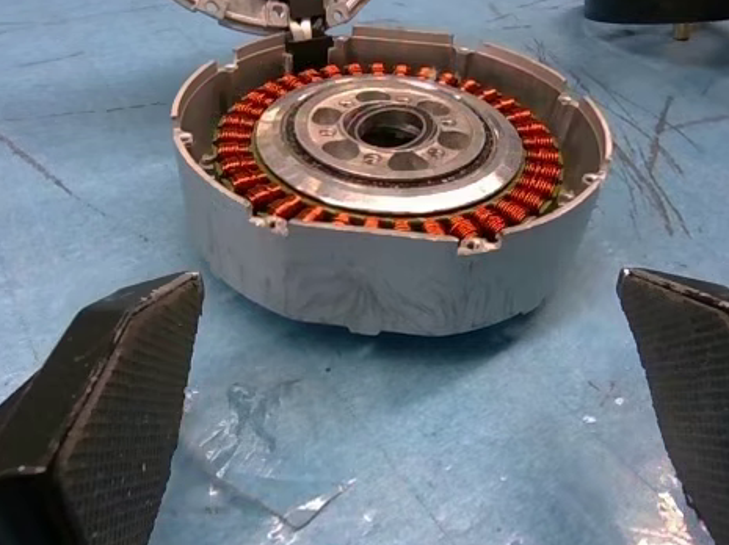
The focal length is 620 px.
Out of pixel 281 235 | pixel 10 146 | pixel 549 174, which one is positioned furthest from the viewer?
pixel 10 146

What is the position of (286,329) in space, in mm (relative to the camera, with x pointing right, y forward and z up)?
(-17, 135, -12)

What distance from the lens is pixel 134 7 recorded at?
26.5 cm

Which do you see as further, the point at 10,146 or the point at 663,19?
the point at 663,19

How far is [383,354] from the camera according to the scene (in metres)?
0.13

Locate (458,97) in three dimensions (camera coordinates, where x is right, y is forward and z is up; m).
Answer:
(0.024, 0.157, 0.045)

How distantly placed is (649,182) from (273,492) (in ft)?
0.47

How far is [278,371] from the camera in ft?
0.41

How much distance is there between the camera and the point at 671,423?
0.09 metres

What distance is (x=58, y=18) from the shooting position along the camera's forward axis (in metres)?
0.25

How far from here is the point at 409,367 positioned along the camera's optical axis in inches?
5.10

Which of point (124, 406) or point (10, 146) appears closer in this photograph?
point (124, 406)

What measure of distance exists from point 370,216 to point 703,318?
6.4 cm

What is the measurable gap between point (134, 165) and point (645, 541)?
0.508 feet

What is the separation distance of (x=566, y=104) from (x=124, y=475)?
13.0 centimetres

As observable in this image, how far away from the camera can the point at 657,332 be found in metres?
0.09

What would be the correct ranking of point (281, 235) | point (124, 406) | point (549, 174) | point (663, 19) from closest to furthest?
point (124, 406) → point (281, 235) → point (549, 174) → point (663, 19)

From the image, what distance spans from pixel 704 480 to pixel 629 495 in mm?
31

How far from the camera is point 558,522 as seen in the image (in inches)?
4.20

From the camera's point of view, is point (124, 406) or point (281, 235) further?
point (281, 235)

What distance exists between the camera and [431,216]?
0.12 meters

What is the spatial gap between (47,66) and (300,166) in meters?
0.14

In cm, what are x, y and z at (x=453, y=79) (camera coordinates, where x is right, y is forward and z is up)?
(2.5, 16.7, 5.3)
